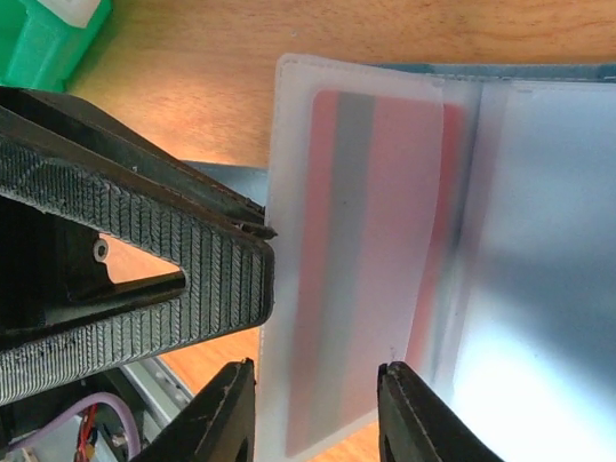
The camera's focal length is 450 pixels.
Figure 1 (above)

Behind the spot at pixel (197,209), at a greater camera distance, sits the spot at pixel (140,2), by 174 millimetres.
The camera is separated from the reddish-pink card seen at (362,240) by 111 millimetres.
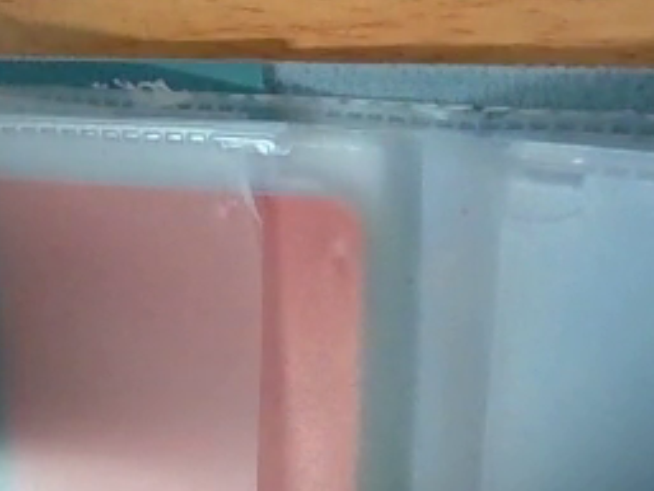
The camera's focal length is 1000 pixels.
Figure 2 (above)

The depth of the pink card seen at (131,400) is 94 millimetres.
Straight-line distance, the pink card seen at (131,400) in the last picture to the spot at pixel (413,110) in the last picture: 38 millimetres.
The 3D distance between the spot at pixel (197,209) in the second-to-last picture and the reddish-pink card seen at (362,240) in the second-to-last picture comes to 46 millimetres.
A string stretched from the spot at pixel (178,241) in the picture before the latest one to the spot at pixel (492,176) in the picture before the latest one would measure 85 millimetres.
